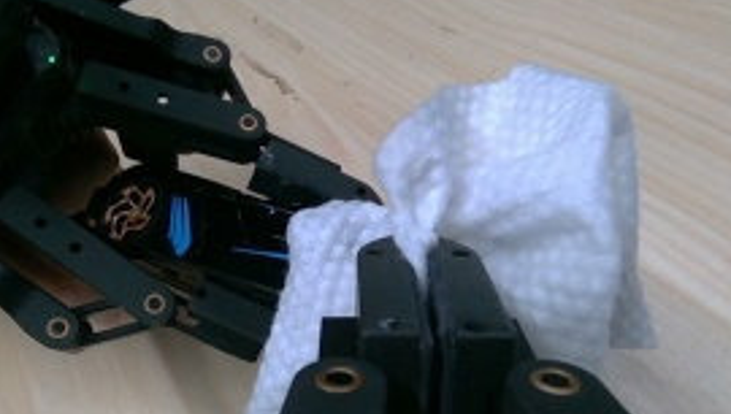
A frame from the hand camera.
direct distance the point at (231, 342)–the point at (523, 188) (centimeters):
8.7
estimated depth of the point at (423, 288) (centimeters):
9.6
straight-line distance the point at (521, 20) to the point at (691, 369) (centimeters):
18.7
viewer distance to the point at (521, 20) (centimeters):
28.8
